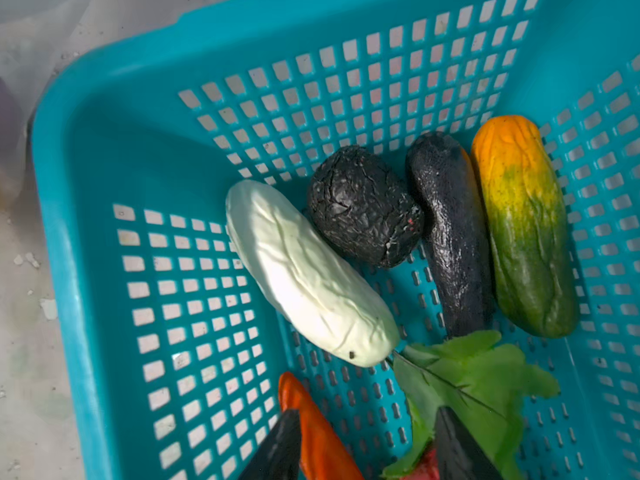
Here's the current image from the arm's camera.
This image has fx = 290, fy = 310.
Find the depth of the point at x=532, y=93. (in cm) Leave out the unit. 16.1
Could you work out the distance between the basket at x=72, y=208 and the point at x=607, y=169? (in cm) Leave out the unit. 23.8
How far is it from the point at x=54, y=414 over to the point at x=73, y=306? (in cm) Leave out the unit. 17.6
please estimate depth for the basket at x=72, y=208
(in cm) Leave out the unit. 12.3
